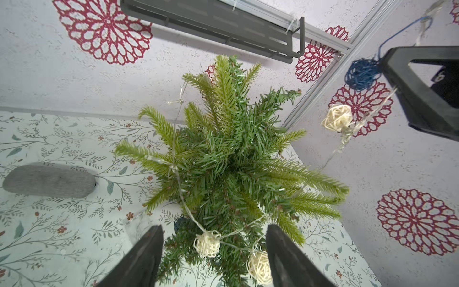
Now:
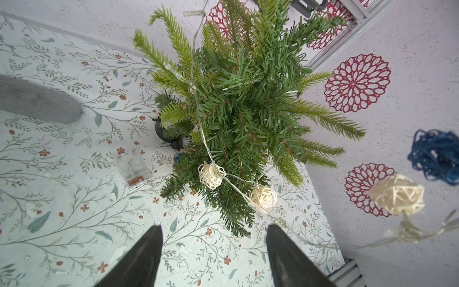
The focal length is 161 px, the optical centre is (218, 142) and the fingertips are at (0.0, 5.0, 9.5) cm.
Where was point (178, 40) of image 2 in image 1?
[162, 128]
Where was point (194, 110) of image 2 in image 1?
[178, 188]
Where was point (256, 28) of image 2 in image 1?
[223, 111]
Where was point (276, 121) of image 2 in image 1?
[257, 187]
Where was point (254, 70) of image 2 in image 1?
[229, 142]
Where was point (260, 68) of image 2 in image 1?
[235, 140]
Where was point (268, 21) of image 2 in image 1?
[229, 107]
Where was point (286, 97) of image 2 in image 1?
[264, 161]
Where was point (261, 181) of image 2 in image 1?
[260, 243]
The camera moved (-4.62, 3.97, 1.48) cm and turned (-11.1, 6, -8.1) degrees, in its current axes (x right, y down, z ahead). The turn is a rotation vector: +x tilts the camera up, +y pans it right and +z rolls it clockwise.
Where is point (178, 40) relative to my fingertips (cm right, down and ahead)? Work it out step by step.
In image 1: (162, 128)
Lens distortion: small, but non-square pixels can throw off triangulation
Depth ≈ 18.6 cm
Right of the camera ≈ -4.6 cm
Down from the camera ≈ -11.0 cm
Offset = (right, down, depth) - fingertips = (-4.6, -11.0, 18.6) - (0.0, 5.0, 9.5) = (-4.6, -16.0, 9.1) cm
Is that point where the fingertips would close? no
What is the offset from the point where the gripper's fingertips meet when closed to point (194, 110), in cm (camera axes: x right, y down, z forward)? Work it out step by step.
In image 1: (178, 188)
Lens distortion: small, but non-square pixels can throw off triangulation
Depth ≈ 17.6 cm
Right of the camera ≈ -2.7 cm
Down from the camera ≈ -3.3 cm
Offset = (right, down, depth) - fingertips = (-2.7, -3.3, 17.6) - (0.0, 5.0, 9.5) = (-2.7, -8.3, 8.1) cm
Is that point where the fingertips would close? no
